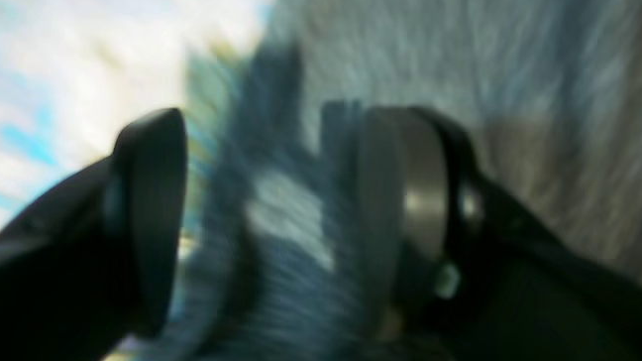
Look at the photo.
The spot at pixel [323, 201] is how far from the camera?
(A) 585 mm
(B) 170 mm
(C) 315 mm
(B) 170 mm
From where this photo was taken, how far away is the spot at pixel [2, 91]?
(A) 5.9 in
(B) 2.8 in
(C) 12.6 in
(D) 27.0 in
(A) 5.9 in
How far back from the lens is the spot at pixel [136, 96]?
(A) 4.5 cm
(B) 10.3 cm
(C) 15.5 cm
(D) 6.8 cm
(C) 15.5 cm
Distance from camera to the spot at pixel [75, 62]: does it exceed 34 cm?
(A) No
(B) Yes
(A) No
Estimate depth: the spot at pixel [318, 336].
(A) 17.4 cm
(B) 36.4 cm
(A) 17.4 cm
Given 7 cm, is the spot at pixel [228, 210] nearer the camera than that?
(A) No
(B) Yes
(A) No
